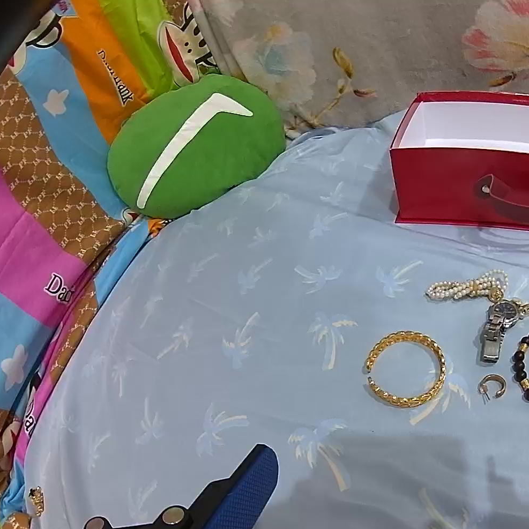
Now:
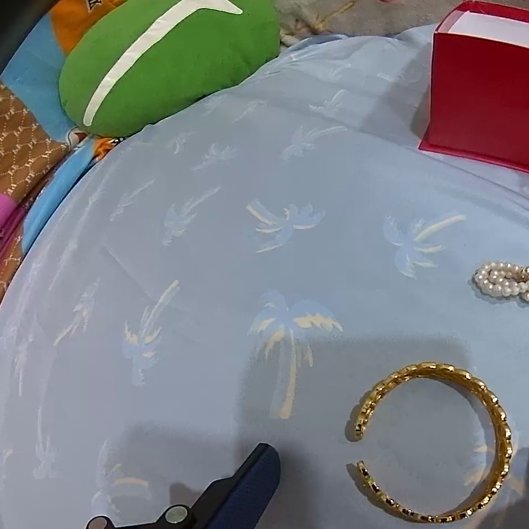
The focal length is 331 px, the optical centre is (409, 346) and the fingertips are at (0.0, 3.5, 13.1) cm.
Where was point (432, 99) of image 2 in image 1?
[398, 191]
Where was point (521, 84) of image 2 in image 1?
[447, 171]
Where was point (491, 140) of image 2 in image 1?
[439, 208]
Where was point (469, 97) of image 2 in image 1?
[419, 186]
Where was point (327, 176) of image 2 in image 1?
[340, 247]
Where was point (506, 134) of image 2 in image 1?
[446, 204]
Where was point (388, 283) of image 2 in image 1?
[380, 301]
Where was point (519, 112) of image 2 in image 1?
[450, 189]
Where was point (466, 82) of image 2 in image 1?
[415, 176]
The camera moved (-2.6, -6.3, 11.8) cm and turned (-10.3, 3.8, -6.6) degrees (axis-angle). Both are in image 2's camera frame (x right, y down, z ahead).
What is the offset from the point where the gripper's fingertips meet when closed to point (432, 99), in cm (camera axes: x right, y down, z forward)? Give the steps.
Same point in image 1: (398, 191)
Lens distortion: too large to triangulate
Depth ≈ 16.9 cm
Right of the camera ≈ 1.5 cm
Down from the camera ≈ -15.9 cm
From the fingertips = (right, down, depth) − fingertips = (1.5, -15.9, 16.9) − (0.0, 3.5, 13.1) = (1.5, -19.4, 3.8) cm
Between the fingers? no
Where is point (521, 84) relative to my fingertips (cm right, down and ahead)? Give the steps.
Same point in image 1: (447, 171)
Lens distortion: too large to triangulate
Depth ≈ 14.3 cm
Right of the camera ≈ 6.7 cm
Down from the camera ≈ -15.7 cm
From the fingertips = (right, down, depth) − fingertips = (6.7, -15.7, 14.3) − (0.0, 3.5, 13.1) = (6.7, -19.2, 1.2) cm
Between the fingers? no
